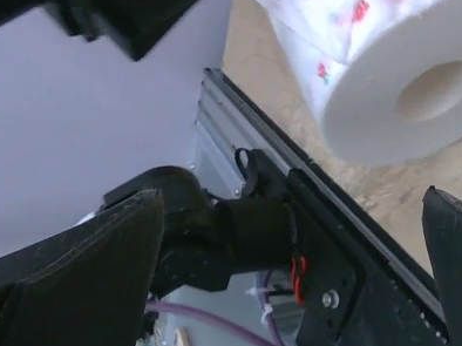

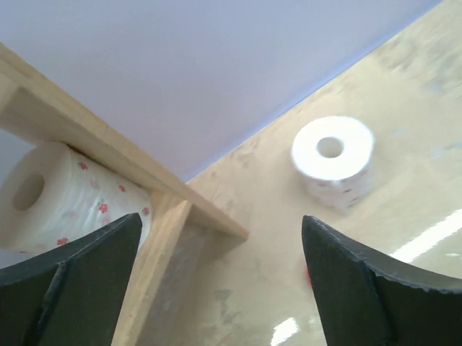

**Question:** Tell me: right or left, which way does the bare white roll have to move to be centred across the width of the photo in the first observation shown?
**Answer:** left

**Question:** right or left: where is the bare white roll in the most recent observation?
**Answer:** right

